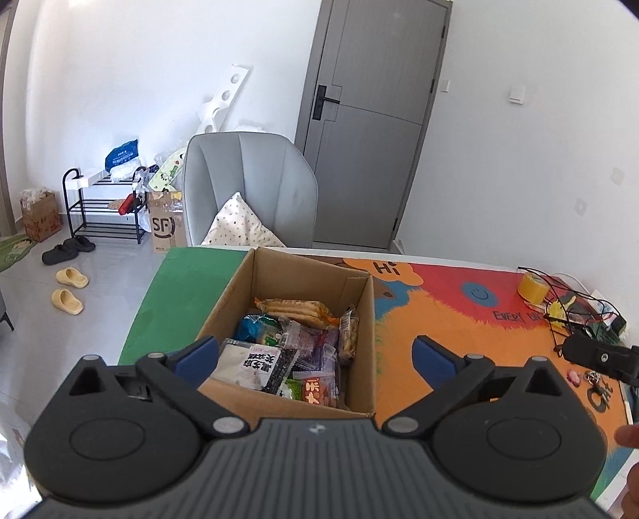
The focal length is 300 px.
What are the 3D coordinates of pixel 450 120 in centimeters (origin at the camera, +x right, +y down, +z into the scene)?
(82.8, -90.3, 153.2)

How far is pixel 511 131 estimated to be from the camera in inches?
40.97

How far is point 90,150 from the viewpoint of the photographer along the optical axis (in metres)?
1.532

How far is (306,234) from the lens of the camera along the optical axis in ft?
3.369

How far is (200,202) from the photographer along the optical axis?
758mm

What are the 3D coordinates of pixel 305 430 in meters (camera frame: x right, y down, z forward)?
(-0.002, 0.035, 0.057)

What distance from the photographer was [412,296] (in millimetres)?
524

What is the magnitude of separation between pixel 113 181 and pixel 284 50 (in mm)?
1350

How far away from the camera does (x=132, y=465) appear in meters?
0.040

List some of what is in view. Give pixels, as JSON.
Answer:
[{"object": "box", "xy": [361, 315]}]

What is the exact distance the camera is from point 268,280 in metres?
0.380

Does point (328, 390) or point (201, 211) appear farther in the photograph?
point (201, 211)

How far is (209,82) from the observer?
58.25 inches

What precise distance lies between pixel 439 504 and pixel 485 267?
30.92 inches

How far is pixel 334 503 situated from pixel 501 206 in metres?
1.440

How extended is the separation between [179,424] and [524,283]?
0.766 meters

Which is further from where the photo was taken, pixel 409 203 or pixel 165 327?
pixel 409 203

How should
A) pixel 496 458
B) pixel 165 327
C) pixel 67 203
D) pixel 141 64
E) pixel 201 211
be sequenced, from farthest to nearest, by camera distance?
pixel 67 203 > pixel 141 64 > pixel 201 211 > pixel 165 327 > pixel 496 458
